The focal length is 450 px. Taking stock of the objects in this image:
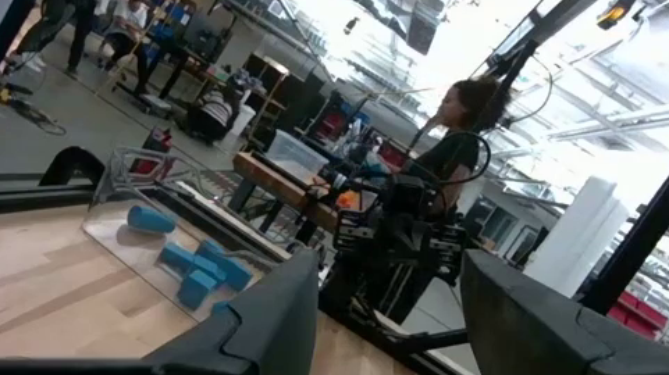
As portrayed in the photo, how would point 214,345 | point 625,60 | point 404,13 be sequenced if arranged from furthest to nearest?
point 404,13
point 625,60
point 214,345

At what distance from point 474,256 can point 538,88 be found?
195.65 inches

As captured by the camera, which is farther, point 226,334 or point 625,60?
point 625,60

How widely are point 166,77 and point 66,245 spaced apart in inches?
208.09

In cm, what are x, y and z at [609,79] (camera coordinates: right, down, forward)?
(250.8, -98.1, 398.2)

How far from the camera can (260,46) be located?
5308mm

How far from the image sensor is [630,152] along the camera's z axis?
4392mm

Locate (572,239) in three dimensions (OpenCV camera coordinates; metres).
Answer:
(2.110, 0.463, 3.883)

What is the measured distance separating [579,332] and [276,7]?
5610mm

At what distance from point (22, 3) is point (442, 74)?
382.2 centimetres

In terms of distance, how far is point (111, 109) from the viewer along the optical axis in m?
4.872

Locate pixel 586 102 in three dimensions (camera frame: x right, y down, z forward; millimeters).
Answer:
(2452, -832, 4272)

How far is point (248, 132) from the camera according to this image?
5320 millimetres

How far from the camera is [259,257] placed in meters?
0.784

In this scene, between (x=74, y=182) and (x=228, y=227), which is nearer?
(x=74, y=182)

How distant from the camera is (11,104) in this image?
11.055 feet

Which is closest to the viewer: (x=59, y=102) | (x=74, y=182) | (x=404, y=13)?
(x=74, y=182)

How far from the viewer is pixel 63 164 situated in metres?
0.648

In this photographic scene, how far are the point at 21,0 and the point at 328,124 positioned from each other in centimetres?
298.0

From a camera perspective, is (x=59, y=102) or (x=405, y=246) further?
(x=59, y=102)

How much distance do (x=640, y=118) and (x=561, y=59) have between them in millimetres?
910

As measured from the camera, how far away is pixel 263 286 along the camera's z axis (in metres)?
0.082

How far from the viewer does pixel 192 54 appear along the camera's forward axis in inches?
206.72
